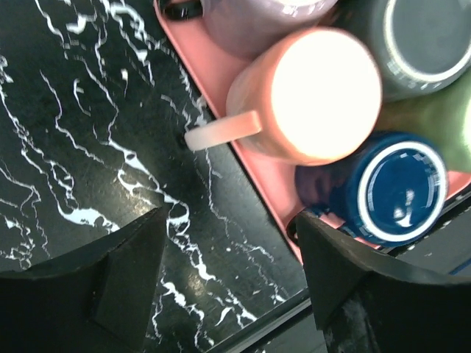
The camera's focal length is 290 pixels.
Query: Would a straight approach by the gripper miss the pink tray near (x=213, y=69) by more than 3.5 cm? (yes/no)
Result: No
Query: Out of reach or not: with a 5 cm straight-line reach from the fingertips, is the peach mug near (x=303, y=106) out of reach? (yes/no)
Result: Yes
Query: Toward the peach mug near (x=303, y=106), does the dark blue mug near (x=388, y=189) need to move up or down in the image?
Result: Up
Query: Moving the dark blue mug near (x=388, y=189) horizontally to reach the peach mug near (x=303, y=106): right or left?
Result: Left
